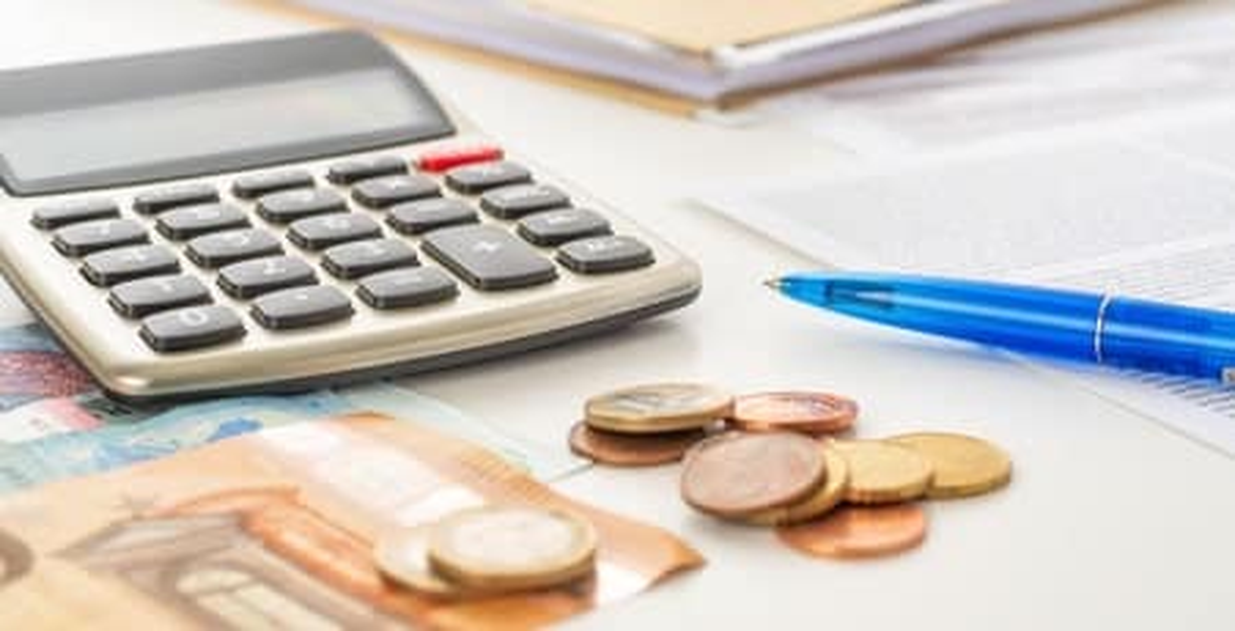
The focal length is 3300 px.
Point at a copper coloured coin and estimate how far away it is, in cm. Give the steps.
Position in the image: (860, 530)
Edges: (780, 539), (926, 525)
Span in pixels = √((926 - 780)² + (539 - 525)²) = 147 px
Real span ≈ 2.2 cm
Distance from the camera = focal length · real span / span in pixels = 3300 · 2.2 / 147 = 49.4 cm
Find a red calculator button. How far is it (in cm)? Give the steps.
Position in the image: (456, 157)
Edges: (418, 163), (500, 149)
Span in pixels = √((500 - 418)² + (163 - 149)²) = 83 px
Real span ≈ 1.5 cm
Distance from the camera = focal length · real span / span in pixels = 3300 · 1.5 / 83 = 59.6 cm
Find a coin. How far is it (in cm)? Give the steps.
Position in the image: (511, 547)
Edges: (429, 547), (594, 547)
Span in pixels = 594 - 429 = 165 px
Real span ≈ 2.4 cm
Distance from the camera = focal length · real span / span in pixels = 3300 · 2.4 / 165 = 48.0 cm
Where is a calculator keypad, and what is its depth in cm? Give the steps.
Position in the image: (333, 245)
Edges: (69, 256), (646, 245)
Span in pixels = √((646 - 69)² + (256 - 245)²) = 577 px
Real span ≈ 9.8 cm
Distance from the camera = focal length · real span / span in pixels = 3300 · 9.8 / 577 = 56.0 cm
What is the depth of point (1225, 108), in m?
0.697
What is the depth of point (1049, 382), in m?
0.544
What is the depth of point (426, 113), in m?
0.628
